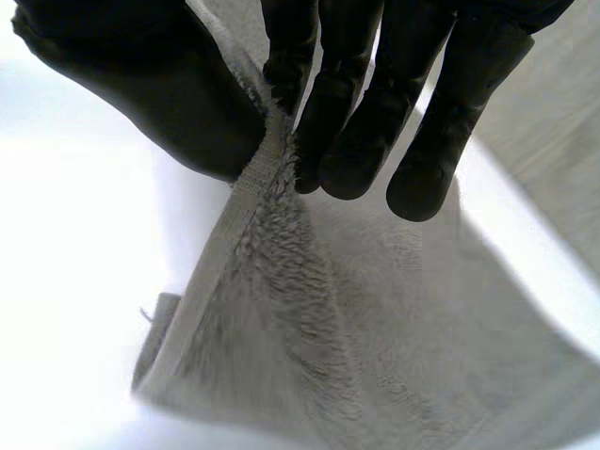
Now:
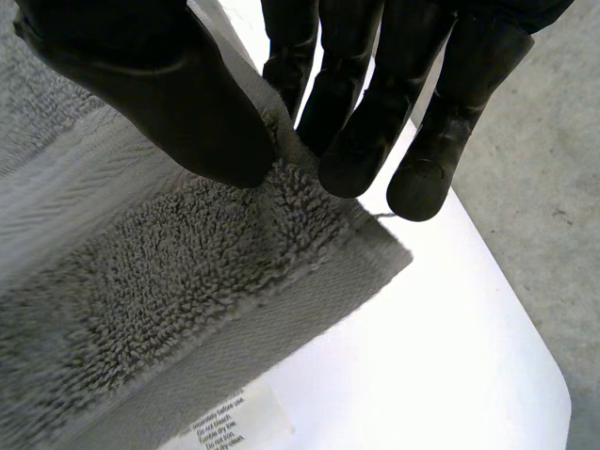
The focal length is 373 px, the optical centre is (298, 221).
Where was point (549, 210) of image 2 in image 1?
out of view
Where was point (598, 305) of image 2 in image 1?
out of view
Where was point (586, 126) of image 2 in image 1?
out of view
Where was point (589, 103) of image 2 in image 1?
out of view
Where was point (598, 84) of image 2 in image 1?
out of view
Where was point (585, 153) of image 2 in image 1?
out of view
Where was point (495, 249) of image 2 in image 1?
out of view
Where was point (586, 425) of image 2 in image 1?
out of view
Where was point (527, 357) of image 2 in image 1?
out of view
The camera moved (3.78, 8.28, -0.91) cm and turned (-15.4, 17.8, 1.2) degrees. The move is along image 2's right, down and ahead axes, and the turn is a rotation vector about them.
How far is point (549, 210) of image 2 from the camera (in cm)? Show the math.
Match in image 1: out of view, so can't triangulate
Depth ~ 51.8 cm
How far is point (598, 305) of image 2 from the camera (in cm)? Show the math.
Match in image 1: out of view, so can't triangulate
Depth ~ 50.3 cm
